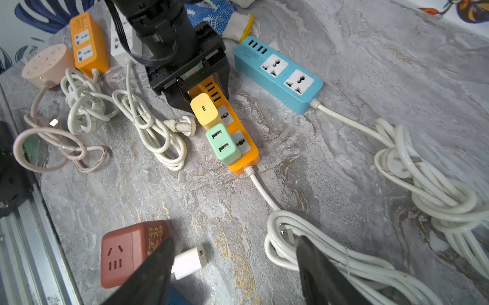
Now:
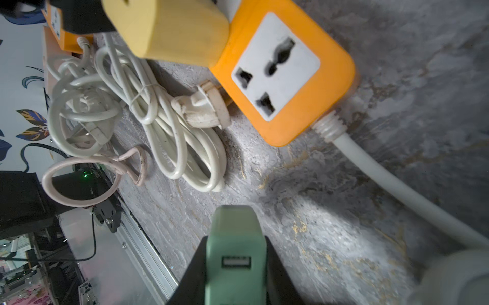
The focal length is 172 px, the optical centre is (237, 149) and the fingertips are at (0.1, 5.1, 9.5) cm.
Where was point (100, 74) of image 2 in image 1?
[113, 98]
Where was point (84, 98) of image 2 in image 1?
[93, 103]
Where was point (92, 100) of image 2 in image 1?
[98, 106]
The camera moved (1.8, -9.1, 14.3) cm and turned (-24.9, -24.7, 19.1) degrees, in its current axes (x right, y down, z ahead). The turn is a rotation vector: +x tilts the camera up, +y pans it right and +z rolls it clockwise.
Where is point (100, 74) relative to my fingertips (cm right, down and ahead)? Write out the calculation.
Match in image 1: (113, 98)
Lens distortion: small
Without the rotation = (113, 98) rotated by (24.9, 24.7, -19.1) degrees = (171, 57)
Shift in x = 171 - 100 = 71 px
Pixels from centre = 171 - 237 = -66 px
Depth = (focal length * move right - pixels from centre * move ahead) / shift = (172 * 1.8 - (-66) * 14.3) / 71 = (309.6 - (-943.8)) / 71 = 1253.4 / 71 = 17.7 cm
Right of the camera ~ -14.3 cm
Down from the camera ~ -7.3 cm
From the fingertips = (right, down, depth) - fingertips = (-14.3, -7.3, 17.7) - (0.1, 5.1, 9.5) = (-14.4, -12.4, 8.2) cm
Would the fingertips close on that exact spot? no
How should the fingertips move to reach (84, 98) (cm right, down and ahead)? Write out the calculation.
Match in image 1: (93, 103)
Lens distortion: small
Without the rotation = (93, 103) rotated by (24.9, 24.7, -19.1) degrees = (161, 70)
Shift in x = 161 - 84 = 77 px
Pixels from centre = 161 - 237 = -76 px
Depth = (focal length * move right - pixels from centre * move ahead) / shift = (172 * 1.8 - (-76) * 14.3) / 77 = (309.6 - (-1086.8)) / 77 = 1396.4 / 77 = 18.1 cm
Right of the camera ~ -16.2 cm
Down from the camera ~ -5.1 cm
From the fingertips = (right, down, depth) - fingertips = (-16.2, -5.1, 18.1) - (0.1, 5.1, 9.5) = (-16.3, -10.2, 8.6) cm
Would the fingertips close on that exact spot? no
